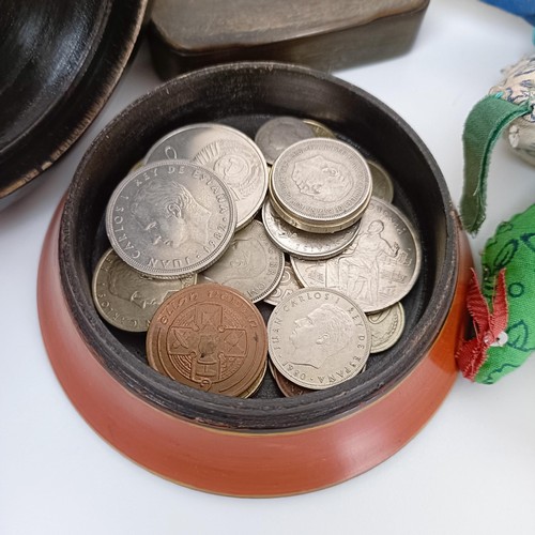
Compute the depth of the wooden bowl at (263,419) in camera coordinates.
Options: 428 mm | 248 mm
248 mm
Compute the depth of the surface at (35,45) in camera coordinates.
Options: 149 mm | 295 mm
295 mm
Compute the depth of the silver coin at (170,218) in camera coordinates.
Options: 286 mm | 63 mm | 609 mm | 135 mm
286 mm
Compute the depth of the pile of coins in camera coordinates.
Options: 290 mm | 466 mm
290 mm
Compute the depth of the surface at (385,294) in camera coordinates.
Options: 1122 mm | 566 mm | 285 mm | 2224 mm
285 mm
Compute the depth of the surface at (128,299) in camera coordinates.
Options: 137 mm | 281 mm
281 mm
